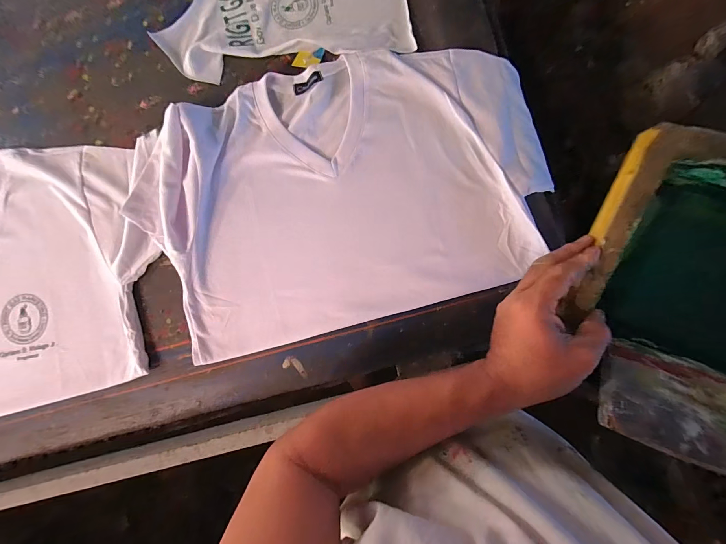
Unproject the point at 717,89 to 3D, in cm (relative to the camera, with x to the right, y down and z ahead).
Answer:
(133.7, -68.9, 116.5)

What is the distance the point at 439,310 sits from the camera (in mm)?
433

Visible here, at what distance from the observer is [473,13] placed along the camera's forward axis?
0.468m

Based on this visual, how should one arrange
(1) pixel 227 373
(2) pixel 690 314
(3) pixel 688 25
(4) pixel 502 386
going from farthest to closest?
(3) pixel 688 25 → (1) pixel 227 373 → (2) pixel 690 314 → (4) pixel 502 386

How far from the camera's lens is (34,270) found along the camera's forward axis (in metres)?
0.469

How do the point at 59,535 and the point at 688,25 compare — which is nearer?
the point at 688,25

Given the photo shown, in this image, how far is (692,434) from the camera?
0.276 meters

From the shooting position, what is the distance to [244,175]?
0.456 metres

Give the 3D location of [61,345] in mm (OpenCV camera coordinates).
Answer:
(-452, 111, 464)

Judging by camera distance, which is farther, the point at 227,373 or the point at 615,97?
the point at 615,97

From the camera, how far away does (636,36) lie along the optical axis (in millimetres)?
1131

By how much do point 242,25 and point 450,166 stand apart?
385 mm

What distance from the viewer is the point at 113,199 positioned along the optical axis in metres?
0.468

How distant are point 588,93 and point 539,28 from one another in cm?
37.4

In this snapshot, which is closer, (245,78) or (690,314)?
(690,314)

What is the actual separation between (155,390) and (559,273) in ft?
1.787

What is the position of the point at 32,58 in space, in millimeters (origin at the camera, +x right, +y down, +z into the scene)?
(-531, -343, 496)

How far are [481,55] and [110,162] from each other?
57.8 cm

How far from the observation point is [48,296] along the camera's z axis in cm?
46.8

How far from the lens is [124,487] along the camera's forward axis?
1406 millimetres

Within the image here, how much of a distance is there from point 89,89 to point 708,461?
2.908 feet

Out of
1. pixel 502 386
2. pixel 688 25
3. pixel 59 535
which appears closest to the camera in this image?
pixel 502 386

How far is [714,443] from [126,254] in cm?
70.4
